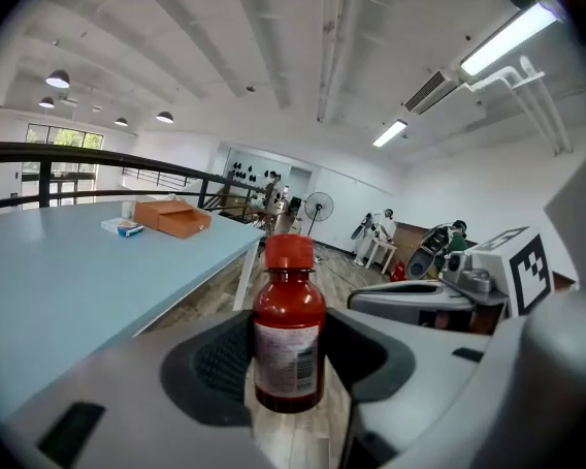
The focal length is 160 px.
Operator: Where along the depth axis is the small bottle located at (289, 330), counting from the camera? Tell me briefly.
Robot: Depth: 0.07m.
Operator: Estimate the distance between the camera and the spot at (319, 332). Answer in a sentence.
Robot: I'd estimate 0.08m.
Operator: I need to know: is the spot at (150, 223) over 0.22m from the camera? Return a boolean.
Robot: True
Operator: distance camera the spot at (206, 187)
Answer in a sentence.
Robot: That's 1.53m.
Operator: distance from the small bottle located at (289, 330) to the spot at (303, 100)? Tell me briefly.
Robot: Around 4.86m.
